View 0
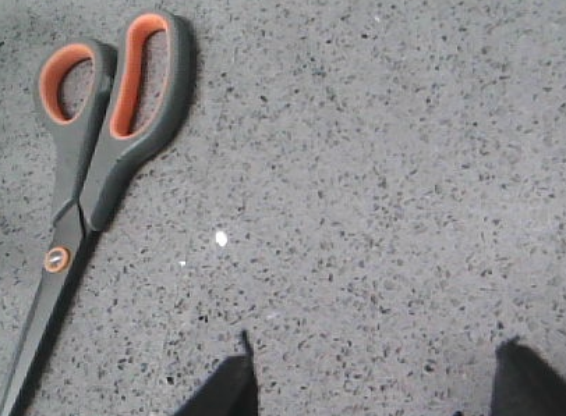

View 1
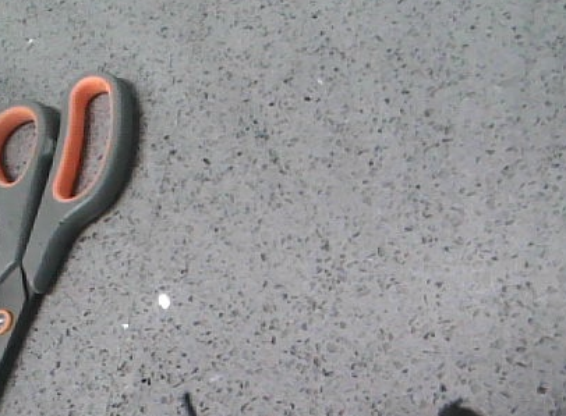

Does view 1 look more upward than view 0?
yes

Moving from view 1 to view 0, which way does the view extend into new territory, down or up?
down

